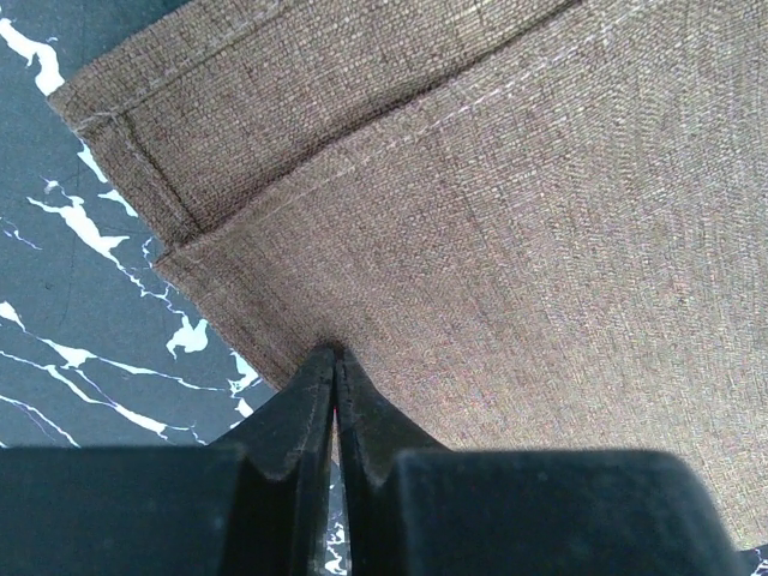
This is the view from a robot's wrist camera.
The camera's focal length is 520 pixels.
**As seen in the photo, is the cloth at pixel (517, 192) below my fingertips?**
No

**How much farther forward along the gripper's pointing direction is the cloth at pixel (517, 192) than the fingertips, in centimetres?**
Around 1.3 centimetres

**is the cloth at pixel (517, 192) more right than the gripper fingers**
Yes

